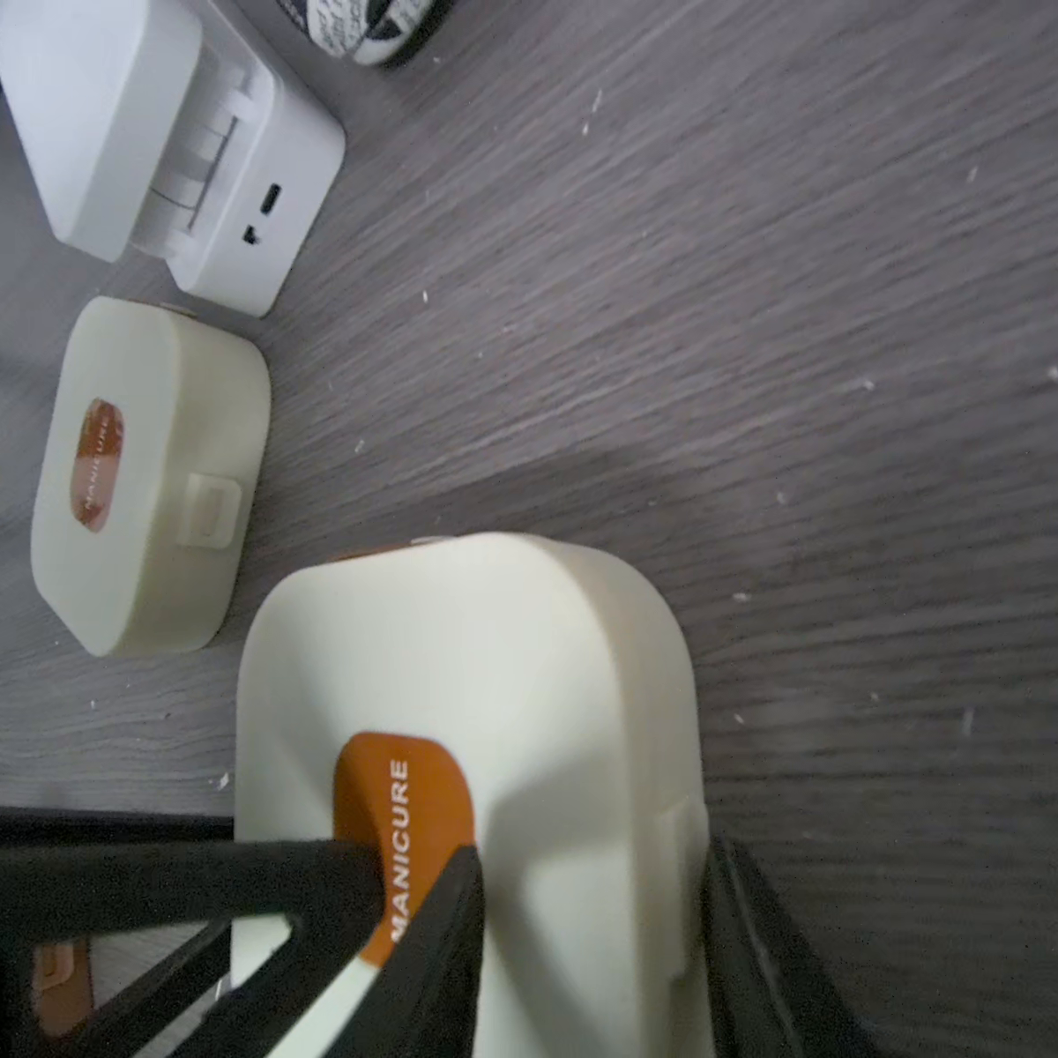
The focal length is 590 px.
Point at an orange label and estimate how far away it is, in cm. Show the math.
Location: (104, 424)
Edges: (84, 525), (107, 402)
Size in pixels = sqrt((107 - 84)**2 + (525 - 402)**2) = 125 px
Physical size ~ 4.0 cm
Depth = focal length * physical size / size in pixels = 590 * 4.0 / 125 = 18.9 cm
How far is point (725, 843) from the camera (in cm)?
9.1
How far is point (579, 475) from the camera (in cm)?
12.5
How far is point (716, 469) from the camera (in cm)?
10.8
